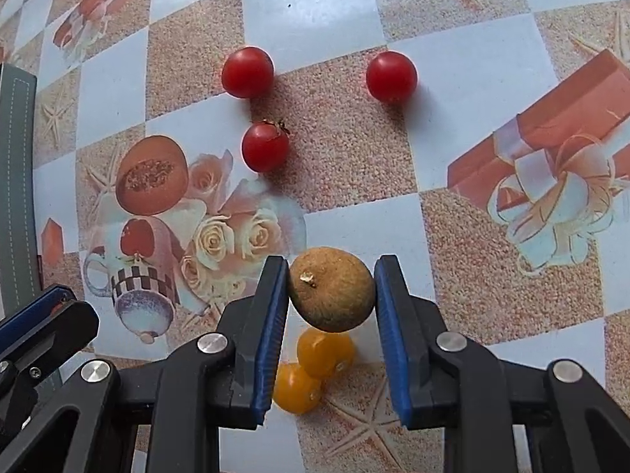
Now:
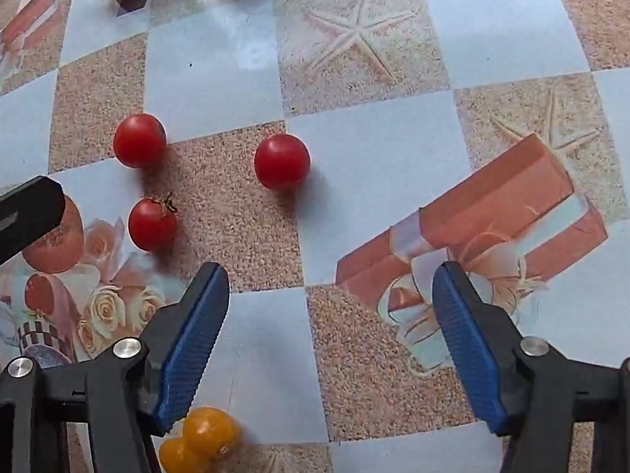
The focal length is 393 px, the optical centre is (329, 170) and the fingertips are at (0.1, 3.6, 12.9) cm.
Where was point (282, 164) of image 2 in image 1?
[393, 77]
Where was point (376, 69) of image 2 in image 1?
out of view
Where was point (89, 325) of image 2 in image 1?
[193, 260]
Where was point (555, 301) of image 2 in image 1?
out of view
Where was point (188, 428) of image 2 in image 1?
[303, 351]
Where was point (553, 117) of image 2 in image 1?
[622, 35]
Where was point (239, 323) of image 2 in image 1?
[354, 234]
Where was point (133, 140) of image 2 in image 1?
[242, 71]
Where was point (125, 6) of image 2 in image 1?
out of view
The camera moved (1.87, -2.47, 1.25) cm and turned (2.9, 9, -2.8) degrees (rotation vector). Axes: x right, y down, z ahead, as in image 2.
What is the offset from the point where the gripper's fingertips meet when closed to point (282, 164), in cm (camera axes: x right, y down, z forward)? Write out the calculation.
Match in image 1: (393, 77)
Lens distortion: small
With the camera's turn undone = (393, 77) rotated by (-2.9, -9, 2.8) degrees = (334, 101)
Disparity in y = 101 - 164 = -63 px
Pixels from centre = 101 - 170 = -69 px
Depth = (focal length · move down - pixels from centre · move ahead) / disparity = (393 · (-2.47) - (-69) · 1.25) / (-63) = (-970.71 - (-86.25)) / (-63) = -884.46 / (-63) = 14.0 cm
Right of the camera = (x - centre x) · depth / focal length = (282 - 329) · 14.0 / 393 = -1.7 cm
Down from the camera = (y - centre y) · depth / focal length = (164 - 170) · 14.0 / 393 = -0.2 cm
Offset = (right, down, depth) - fingertips = (-1.7, -0.2, 14.0) - (0.1, 3.6, 12.9) = (-1.8, -3.8, 1.1) cm
Between the fingers? no
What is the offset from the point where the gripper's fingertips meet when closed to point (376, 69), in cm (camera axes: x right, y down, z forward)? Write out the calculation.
Match in image 1: out of view, so can't triangulate
Estimated depth ≈ 15.1 cm
Right of the camera ≈ 1.9 cm
Down from the camera ≈ -4.0 cm
Offset = (right, down, depth) - fingertips = (1.9, -4.0, 15.1) - (0.1, 3.6, 12.9) = (1.8, -7.6, 2.2) cm
Between the fingers? no
